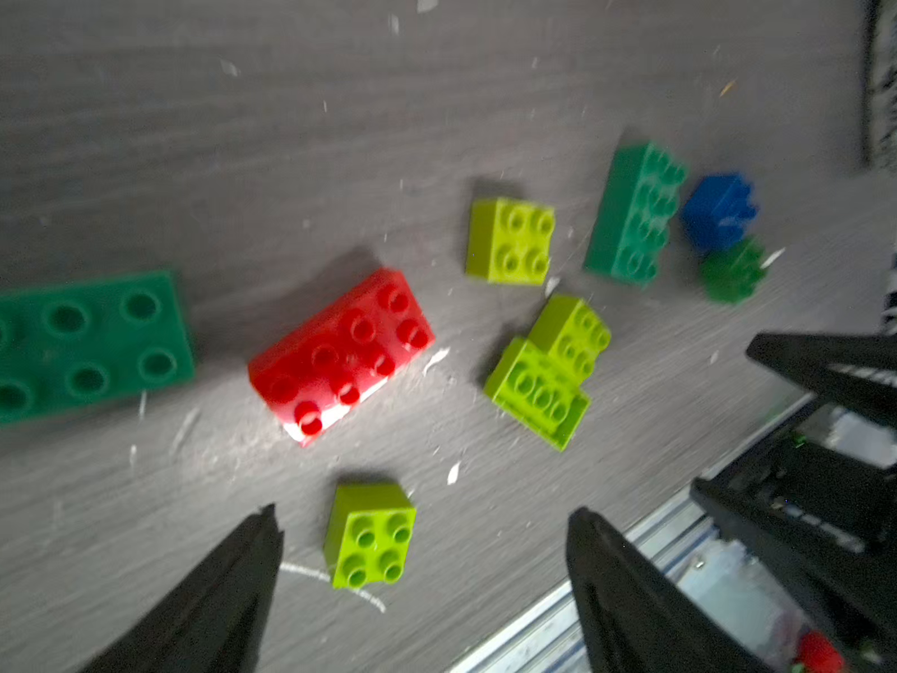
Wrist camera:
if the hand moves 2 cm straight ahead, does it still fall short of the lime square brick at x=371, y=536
yes
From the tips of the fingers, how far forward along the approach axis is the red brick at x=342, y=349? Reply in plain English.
Close to 5.5 cm.
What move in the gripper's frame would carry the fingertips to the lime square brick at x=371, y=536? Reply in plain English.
Shift 1.8 cm to the left, 5.5 cm down and 3.9 cm forward.
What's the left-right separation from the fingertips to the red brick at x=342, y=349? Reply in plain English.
2.6 cm to the left, approximately.
